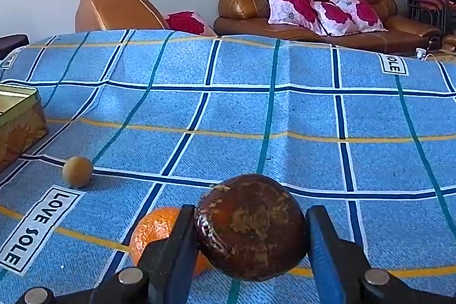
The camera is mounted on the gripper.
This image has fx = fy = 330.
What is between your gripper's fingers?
A round, shiny dark brown object
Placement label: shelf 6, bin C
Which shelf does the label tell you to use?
Shelf 6
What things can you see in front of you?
I can see a round dark brown object, an orange fruit, a small tan ball, part of a box, a checked tablecloth, and a sofa with cushions.
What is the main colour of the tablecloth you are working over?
The tablecloth is mainly blue.
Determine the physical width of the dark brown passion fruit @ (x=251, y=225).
To fit around the dark brown passion fruit @ (x=251, y=225), the fingers should spread 3.7 cm.
